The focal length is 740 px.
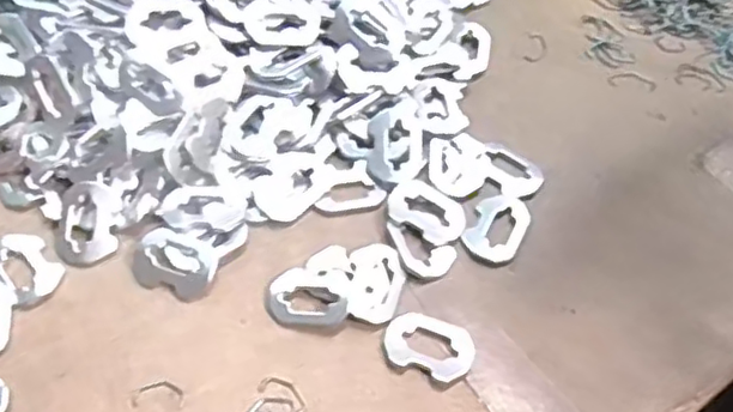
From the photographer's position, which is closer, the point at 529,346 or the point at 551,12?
the point at 529,346

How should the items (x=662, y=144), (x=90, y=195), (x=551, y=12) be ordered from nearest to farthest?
(x=90, y=195)
(x=662, y=144)
(x=551, y=12)

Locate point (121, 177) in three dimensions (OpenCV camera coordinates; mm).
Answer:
(-185, -21, 557)

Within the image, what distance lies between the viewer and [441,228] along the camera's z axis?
0.55 m

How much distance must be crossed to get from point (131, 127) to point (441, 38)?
0.27 meters

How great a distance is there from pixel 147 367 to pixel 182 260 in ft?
0.26

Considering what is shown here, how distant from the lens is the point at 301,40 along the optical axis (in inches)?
23.82

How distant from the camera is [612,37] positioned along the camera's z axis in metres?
0.68

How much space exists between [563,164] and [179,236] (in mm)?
307

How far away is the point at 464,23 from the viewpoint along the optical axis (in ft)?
2.22

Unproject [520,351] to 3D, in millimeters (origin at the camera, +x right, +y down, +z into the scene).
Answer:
(106, 100, 505)

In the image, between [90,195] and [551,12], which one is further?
[551,12]

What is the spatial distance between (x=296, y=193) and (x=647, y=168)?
0.28 metres

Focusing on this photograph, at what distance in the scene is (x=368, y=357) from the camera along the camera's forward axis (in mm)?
497

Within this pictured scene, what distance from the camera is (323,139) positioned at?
0.59 metres

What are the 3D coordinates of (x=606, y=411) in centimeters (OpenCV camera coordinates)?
(15.8, 13.5, 48.5)

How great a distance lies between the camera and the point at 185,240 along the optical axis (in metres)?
0.53

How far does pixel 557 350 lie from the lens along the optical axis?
1.665ft

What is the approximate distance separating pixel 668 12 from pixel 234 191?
0.44 metres

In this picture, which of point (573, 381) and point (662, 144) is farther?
point (662, 144)

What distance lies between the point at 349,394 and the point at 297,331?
0.06m

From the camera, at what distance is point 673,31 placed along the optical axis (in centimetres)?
68.1

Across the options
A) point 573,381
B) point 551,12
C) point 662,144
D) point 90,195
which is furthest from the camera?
point 551,12
